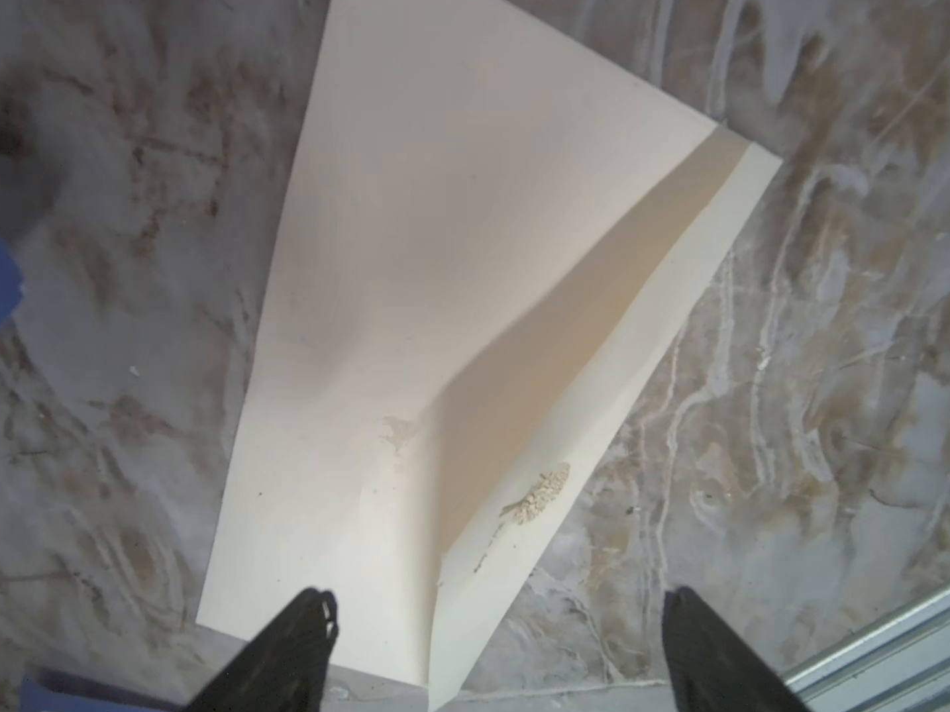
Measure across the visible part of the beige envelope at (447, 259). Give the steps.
Actual size ≈ 22.2 cm
Edge pixels: (232, 634), (573, 41)
Size in pixels = √((573 − 232)² + (634 − 41)²) = 684 px
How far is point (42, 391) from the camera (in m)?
0.13
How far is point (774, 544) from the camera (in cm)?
16.3
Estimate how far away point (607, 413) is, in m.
0.14
